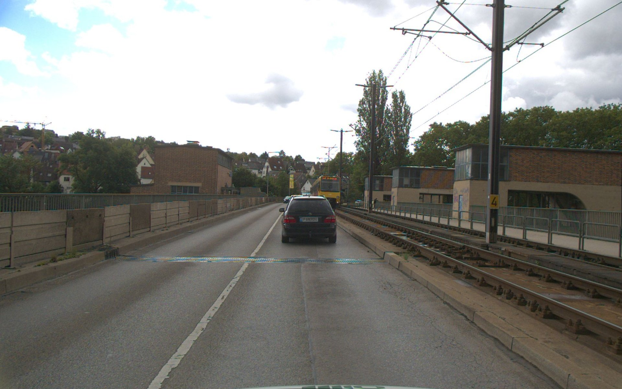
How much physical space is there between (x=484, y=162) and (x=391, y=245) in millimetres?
26462

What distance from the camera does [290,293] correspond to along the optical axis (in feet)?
26.4

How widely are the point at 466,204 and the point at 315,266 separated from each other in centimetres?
2989

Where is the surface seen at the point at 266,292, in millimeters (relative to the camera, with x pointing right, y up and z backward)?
(-765, -1489, -8114)

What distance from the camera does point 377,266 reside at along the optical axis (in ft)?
36.5

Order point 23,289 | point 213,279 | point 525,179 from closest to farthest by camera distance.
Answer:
point 23,289, point 213,279, point 525,179

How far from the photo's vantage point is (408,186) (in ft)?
215

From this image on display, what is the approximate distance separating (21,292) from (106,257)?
13.6 feet

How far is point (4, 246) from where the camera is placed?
855 centimetres

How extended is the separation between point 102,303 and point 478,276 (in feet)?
20.6

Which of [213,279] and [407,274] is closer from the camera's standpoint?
[213,279]

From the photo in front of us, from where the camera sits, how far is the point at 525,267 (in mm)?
10894

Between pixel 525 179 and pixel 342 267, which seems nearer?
pixel 342 267

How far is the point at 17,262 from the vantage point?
868cm

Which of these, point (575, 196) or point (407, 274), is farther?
point (575, 196)

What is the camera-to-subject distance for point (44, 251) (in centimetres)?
991

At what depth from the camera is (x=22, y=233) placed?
9.12 m

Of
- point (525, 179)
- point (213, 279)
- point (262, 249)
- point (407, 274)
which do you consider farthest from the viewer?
point (525, 179)

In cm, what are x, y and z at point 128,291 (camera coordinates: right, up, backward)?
(-286, -146, -799)

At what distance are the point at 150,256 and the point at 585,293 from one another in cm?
917

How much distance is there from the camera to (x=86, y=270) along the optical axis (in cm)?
988

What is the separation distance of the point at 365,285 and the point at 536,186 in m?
33.3

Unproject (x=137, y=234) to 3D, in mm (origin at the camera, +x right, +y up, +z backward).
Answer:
(-5304, -1232, -15548)
